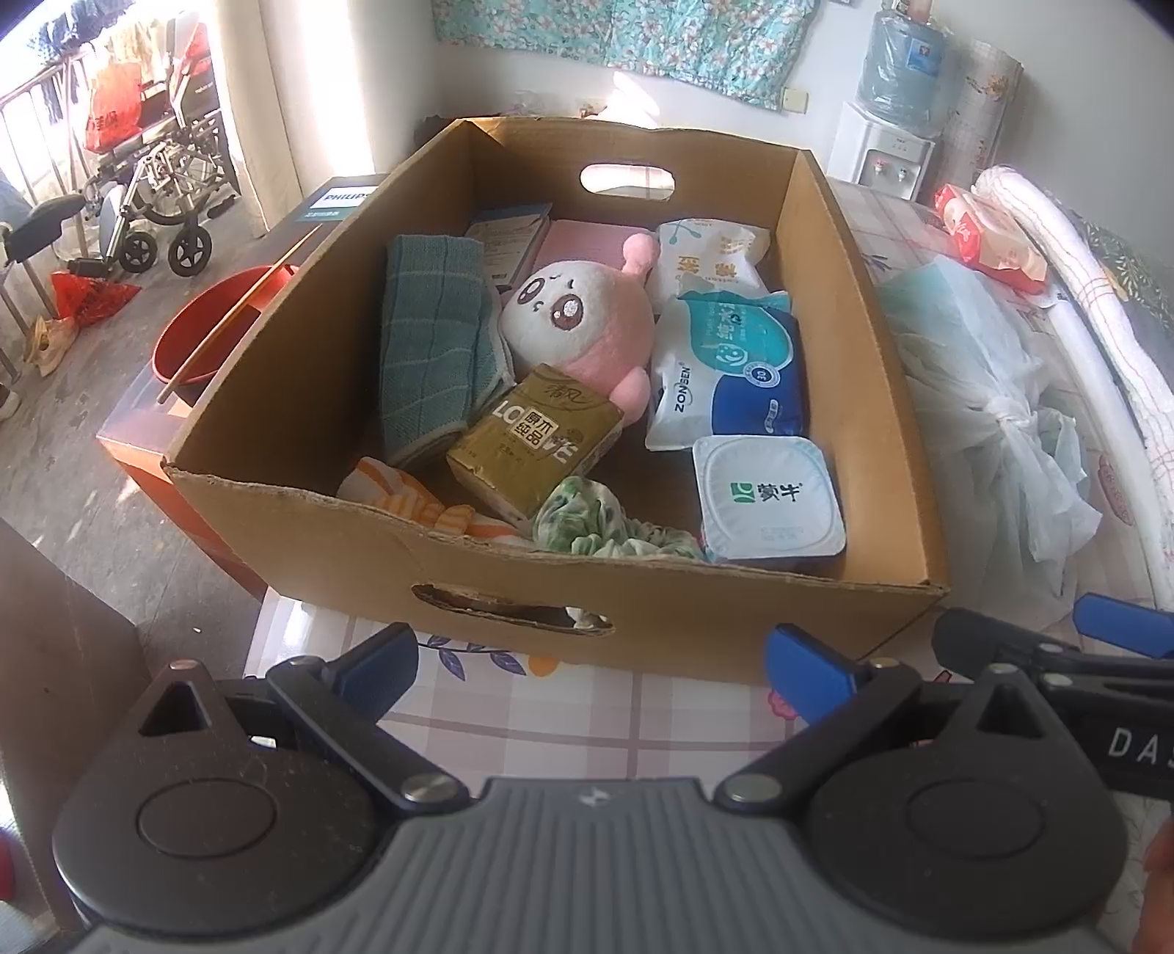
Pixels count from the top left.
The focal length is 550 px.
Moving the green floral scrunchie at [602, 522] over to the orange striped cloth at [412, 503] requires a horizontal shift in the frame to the left.
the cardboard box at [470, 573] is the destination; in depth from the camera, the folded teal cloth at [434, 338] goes closer
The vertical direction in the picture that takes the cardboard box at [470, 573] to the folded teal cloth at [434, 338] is up.
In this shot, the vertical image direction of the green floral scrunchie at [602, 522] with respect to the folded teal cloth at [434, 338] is down.
